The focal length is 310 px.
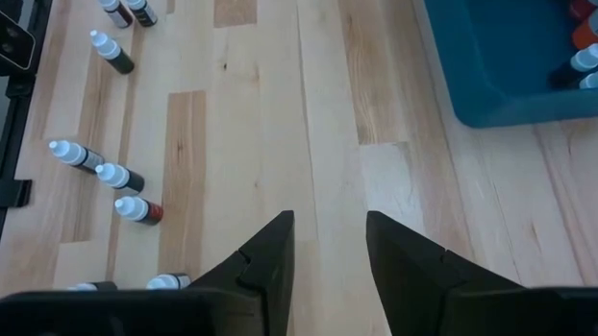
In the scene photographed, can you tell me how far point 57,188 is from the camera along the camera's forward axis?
282 mm

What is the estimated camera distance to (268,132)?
0.945 feet

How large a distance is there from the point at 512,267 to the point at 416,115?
147 mm

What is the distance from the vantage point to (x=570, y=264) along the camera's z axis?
0.787 ft

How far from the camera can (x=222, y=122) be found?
29.4 cm

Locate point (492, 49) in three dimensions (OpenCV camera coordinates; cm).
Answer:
(19.0, -11.7, 30.3)

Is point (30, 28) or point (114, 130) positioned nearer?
point (114, 130)

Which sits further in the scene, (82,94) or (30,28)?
(30,28)

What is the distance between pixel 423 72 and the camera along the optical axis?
0.299m

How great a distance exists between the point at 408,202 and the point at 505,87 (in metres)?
0.148

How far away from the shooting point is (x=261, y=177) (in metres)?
0.275

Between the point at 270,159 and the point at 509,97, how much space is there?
7.47 inches

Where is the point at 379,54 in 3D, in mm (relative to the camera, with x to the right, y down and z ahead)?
(80, -113, 308)

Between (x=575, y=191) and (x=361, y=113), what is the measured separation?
0.624ft

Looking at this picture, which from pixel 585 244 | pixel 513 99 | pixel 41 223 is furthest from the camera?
pixel 41 223

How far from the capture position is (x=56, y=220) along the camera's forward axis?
273mm

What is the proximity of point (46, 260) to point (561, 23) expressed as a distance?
20.79 inches

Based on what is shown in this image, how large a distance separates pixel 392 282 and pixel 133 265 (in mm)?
244

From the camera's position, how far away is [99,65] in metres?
0.321

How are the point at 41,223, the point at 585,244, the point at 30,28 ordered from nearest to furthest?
the point at 585,244
the point at 41,223
the point at 30,28

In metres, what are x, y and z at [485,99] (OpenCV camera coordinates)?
(0.142, -0.052, 0.236)

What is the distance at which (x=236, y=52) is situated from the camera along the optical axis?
1.042 feet

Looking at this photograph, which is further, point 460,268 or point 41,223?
point 41,223
